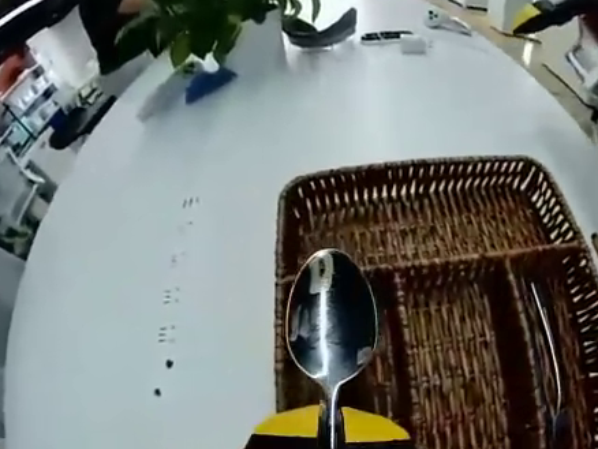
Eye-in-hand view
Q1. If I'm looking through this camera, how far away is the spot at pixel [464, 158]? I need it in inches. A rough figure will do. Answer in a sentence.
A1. The camera is separated from the spot at pixel [464, 158] by 9 inches.

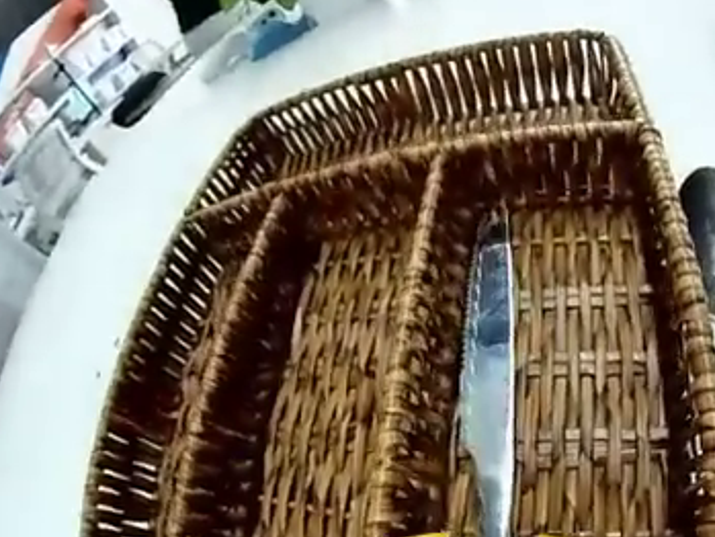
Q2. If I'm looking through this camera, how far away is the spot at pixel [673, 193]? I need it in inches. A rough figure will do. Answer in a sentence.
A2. The camera is separated from the spot at pixel [673, 193] by 4 inches.

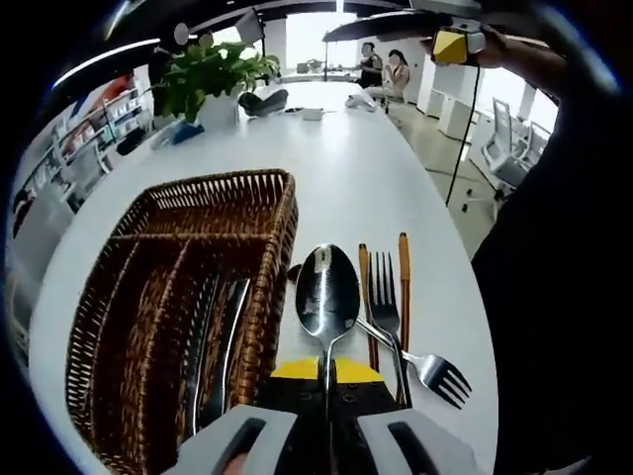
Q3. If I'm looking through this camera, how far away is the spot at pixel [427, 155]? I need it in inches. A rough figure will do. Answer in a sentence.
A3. The camera is separated from the spot at pixel [427, 155] by 72 inches.

